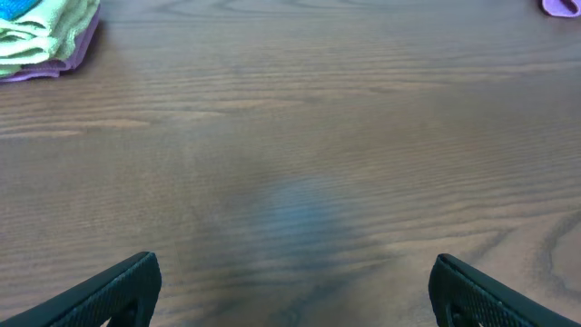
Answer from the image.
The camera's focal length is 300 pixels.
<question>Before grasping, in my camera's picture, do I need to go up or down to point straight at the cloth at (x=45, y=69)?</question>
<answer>Up</answer>
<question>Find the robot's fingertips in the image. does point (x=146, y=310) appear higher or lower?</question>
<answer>Lower</answer>
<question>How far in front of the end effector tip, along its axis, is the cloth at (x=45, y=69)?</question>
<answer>Approx. 25.2 cm</answer>
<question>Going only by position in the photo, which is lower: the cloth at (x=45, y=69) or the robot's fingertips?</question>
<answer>The robot's fingertips</answer>
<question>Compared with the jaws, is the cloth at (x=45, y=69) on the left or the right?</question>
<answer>Left</answer>
